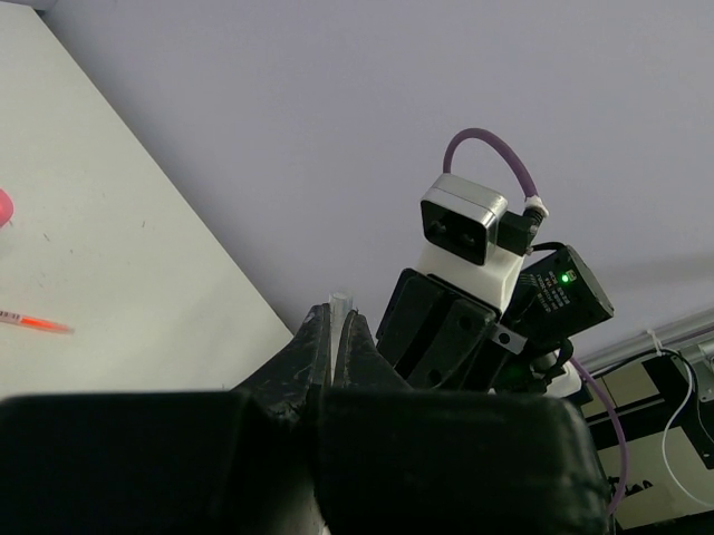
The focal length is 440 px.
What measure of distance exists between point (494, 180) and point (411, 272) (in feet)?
1.566

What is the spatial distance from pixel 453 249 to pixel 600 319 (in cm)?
11.3

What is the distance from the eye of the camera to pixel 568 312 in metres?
0.285

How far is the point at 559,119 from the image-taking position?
24.92 inches

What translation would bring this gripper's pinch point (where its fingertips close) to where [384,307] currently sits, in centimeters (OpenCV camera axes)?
(5.7, 5.0, 67.2)

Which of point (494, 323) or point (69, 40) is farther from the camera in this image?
point (69, 40)

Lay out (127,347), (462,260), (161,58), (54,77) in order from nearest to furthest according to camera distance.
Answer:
(462,260), (127,347), (54,77), (161,58)

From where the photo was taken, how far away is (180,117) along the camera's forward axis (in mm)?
737

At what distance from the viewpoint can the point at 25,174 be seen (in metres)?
0.521

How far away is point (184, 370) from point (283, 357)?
0.539m

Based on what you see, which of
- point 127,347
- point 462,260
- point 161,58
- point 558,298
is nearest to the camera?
point 462,260

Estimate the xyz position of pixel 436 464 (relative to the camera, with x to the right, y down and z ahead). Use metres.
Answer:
(0.006, 0.013, 0.030)

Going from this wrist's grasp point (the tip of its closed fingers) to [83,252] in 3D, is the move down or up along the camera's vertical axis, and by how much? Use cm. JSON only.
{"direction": "up", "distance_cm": 4.0}

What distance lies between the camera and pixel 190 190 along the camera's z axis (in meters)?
0.787

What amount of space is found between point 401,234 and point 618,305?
384 millimetres

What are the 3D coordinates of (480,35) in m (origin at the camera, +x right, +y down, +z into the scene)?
(0.173, -0.333, 0.611)

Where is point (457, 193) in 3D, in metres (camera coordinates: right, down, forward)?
(0.054, -0.042, 0.236)

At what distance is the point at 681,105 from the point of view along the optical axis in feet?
1.955

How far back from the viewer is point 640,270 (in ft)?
2.295

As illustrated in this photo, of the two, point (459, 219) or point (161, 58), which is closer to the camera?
point (459, 219)

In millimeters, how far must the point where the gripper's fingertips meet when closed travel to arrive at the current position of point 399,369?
109

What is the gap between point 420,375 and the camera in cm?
24.5

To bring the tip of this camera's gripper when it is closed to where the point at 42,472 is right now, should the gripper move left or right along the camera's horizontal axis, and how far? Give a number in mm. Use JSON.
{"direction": "left", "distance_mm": 16}

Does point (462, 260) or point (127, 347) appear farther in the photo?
point (127, 347)

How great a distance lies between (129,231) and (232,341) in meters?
0.221

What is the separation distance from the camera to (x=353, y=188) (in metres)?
0.740

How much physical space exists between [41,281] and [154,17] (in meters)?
0.458
